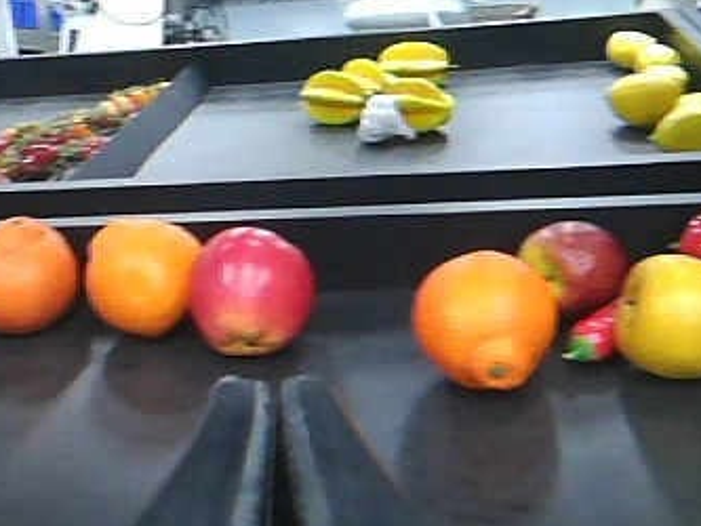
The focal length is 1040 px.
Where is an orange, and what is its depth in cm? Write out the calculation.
Location: (483, 312)
Edge pixels: (413, 319), (556, 319)
Apparent size = 556 - 413 = 143 px
Real size: about 9.4 cm
Distance from the camera = focal length * real size / apparent size = 1040 * 9.4 / 143 = 68.4 cm
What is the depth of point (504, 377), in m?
0.675
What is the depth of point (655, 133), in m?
1.127
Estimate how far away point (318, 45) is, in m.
1.634
